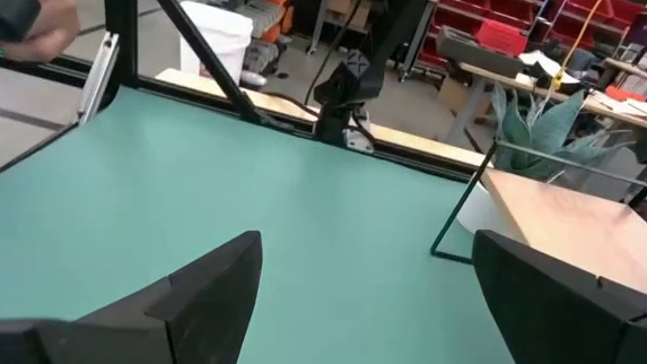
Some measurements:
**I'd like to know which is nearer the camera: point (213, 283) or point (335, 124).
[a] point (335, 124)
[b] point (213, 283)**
[b]

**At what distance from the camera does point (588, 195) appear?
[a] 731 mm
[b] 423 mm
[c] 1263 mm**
[b]

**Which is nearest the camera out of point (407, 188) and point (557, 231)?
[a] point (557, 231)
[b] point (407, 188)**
[a]

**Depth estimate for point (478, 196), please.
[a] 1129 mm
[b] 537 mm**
[b]

